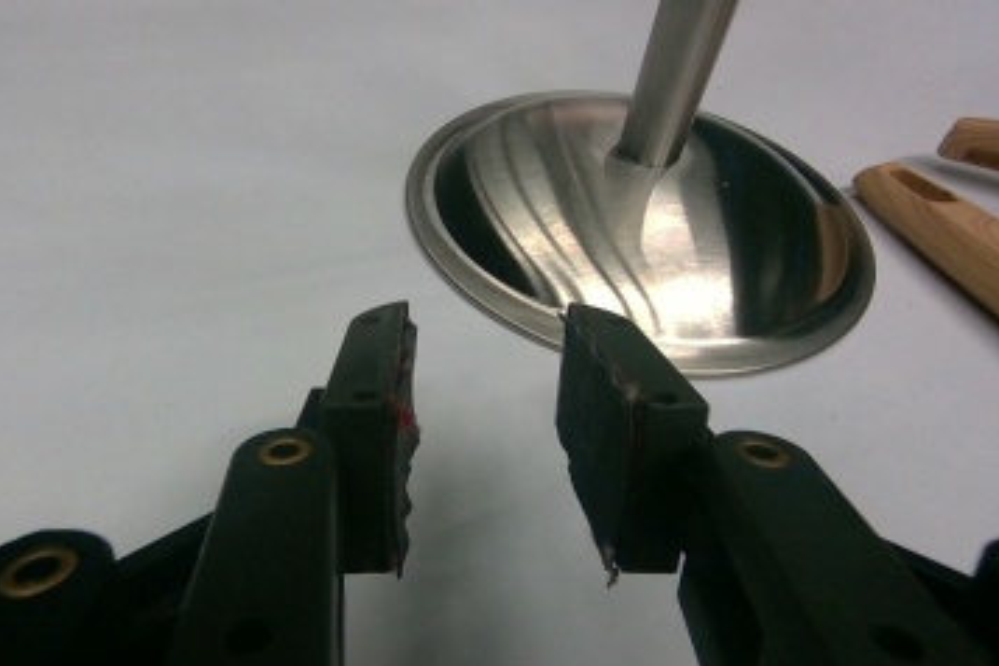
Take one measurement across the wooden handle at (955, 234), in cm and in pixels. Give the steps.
Real size ≈ 2.0 cm
Edge pixels: (935, 260), (977, 209)
Apparent size = √((977 - 935)² + (260 - 209)²) = 66 px
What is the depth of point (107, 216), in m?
0.190
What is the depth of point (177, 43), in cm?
27.3
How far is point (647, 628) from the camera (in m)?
0.114
